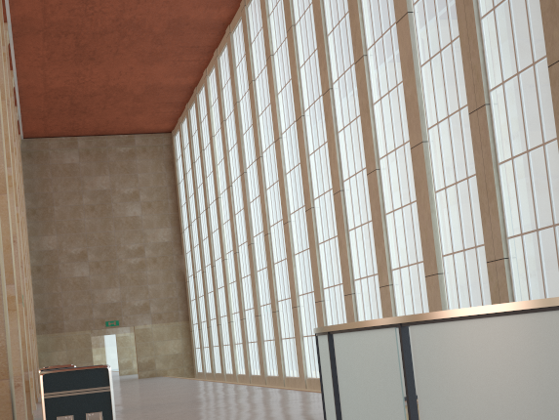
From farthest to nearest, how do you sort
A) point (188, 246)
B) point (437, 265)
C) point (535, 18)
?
point (188, 246) → point (437, 265) → point (535, 18)

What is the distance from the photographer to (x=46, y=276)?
58.9m

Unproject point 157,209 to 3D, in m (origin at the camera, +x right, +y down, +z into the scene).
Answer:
(-8.72, -0.01, 61.76)

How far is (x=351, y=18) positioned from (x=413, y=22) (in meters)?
4.27

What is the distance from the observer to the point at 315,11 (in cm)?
3077

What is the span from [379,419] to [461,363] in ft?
6.24

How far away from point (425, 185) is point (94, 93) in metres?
33.1

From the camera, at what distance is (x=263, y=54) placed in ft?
125

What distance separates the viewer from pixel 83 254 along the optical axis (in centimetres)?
5985

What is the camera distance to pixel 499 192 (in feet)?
64.1

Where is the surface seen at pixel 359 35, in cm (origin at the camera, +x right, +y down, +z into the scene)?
(243, -528, 2694)

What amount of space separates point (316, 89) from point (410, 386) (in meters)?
22.7

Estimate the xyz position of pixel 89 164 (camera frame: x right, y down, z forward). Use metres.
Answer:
(-13.41, -3.17, 61.06)

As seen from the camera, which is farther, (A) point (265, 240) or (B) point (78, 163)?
(B) point (78, 163)

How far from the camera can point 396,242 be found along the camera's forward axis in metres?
25.3

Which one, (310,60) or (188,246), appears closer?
(310,60)

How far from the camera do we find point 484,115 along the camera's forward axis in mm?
19906

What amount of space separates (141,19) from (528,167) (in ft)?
88.7

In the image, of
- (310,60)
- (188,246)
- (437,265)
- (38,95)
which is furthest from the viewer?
(188,246)

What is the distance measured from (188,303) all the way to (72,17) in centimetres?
2566

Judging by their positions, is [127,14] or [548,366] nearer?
[548,366]

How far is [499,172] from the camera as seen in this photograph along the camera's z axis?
19.6 metres

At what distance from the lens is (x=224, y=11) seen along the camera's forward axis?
41.7m
